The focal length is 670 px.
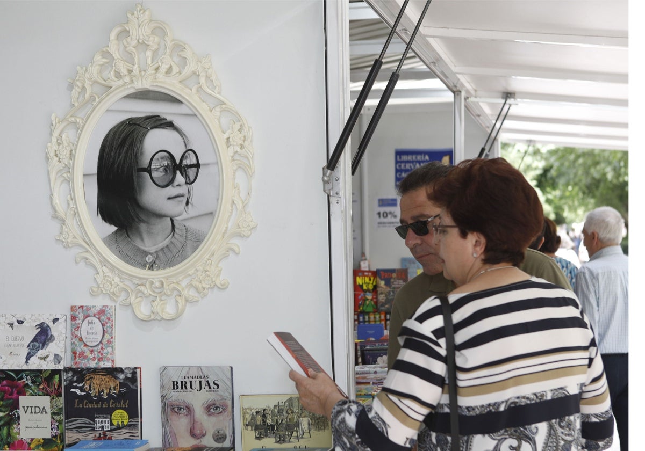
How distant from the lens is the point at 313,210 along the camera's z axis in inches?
94.3

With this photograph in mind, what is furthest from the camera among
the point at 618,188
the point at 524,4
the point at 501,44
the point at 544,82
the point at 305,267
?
the point at 618,188

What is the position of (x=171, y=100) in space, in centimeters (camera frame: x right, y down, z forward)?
(-56, -47, 250)

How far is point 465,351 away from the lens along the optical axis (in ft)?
5.26

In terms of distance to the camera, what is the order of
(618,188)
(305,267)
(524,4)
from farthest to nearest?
(618,188)
(524,4)
(305,267)

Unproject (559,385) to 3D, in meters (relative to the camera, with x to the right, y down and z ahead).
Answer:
(0.58, 0.39, 1.64)

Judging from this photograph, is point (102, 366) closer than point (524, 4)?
Yes

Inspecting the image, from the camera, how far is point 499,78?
17.3 ft

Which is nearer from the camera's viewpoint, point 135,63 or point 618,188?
point 135,63

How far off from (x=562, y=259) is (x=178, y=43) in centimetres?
377

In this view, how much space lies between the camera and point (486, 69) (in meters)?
4.88

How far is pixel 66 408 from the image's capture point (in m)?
2.52

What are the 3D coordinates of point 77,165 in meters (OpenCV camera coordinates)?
(-0.93, -0.23, 2.54)

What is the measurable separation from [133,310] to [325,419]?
2.69 ft

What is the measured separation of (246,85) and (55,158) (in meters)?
0.80

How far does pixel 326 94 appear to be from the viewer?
2.39m

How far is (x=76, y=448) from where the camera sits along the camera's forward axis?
242cm

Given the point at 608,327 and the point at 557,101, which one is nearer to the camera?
the point at 608,327

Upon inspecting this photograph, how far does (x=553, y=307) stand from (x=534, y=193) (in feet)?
1.02

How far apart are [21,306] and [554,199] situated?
81.6ft

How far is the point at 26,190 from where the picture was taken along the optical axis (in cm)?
261

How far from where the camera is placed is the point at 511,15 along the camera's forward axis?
353cm

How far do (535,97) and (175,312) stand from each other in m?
4.67
